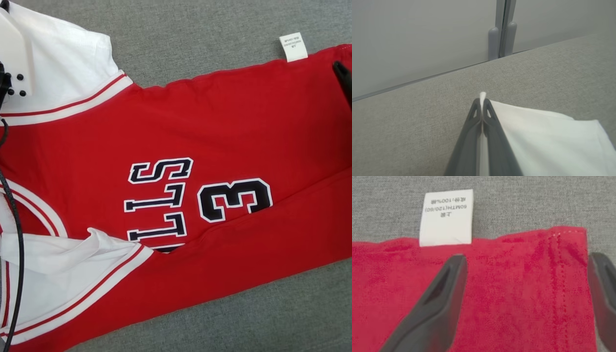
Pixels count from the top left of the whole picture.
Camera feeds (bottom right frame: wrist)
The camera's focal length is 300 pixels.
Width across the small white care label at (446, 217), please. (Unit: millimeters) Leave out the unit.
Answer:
25
